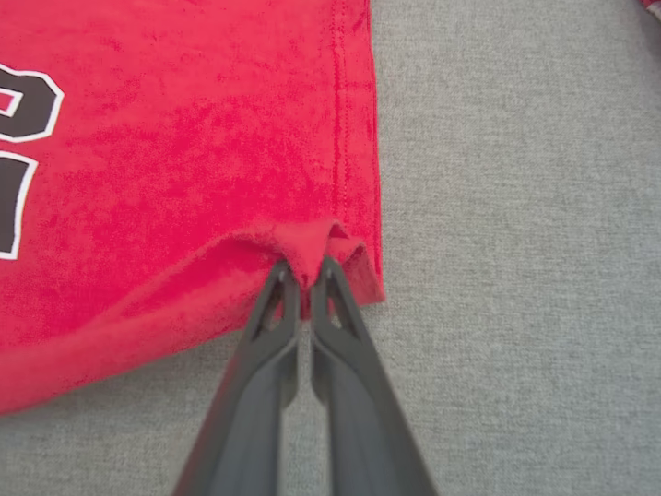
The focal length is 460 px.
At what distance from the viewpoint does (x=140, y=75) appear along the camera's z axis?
0.666 ft

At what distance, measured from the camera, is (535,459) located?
177mm

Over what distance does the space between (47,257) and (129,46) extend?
108 millimetres

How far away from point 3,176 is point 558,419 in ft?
0.790

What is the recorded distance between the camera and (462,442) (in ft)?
0.577

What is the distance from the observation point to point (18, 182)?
0.580 feet

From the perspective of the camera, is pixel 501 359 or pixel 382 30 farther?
pixel 382 30

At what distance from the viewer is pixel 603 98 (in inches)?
8.87

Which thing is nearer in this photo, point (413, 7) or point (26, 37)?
point (26, 37)

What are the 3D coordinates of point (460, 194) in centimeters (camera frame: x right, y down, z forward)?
(5.5, -2.3, 20.0)

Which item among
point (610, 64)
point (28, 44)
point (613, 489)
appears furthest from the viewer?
point (610, 64)

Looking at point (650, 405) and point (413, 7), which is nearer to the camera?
point (650, 405)

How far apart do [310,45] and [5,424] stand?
0.682ft

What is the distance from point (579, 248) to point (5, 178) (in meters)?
0.241

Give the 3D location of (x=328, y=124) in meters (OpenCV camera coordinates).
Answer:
(-0.001, -0.055, 0.202)

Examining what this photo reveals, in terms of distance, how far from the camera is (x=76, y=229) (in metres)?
0.177

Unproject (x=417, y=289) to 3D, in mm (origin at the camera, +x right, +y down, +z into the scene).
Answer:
(34, 17, 187)

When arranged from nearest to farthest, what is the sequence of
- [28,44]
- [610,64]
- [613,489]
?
1. [613,489]
2. [28,44]
3. [610,64]

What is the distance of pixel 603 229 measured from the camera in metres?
0.202

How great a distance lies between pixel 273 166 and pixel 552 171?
0.123 metres

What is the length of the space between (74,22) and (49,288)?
0.134 meters

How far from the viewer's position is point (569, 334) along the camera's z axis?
0.189 meters

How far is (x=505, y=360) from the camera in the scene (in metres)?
0.184
